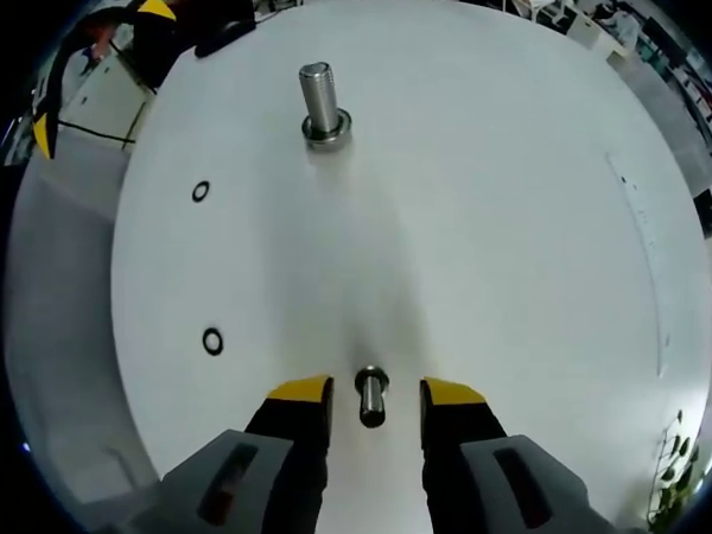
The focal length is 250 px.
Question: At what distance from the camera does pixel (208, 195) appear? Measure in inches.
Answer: 6.6

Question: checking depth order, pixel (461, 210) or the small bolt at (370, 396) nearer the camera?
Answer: small bolt at (370, 396)

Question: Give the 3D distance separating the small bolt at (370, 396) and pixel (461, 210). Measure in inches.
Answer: 5.0

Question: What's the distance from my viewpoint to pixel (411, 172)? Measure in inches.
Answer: 6.4

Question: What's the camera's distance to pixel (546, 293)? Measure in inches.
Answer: 5.4

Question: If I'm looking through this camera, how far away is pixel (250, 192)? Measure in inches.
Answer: 6.5

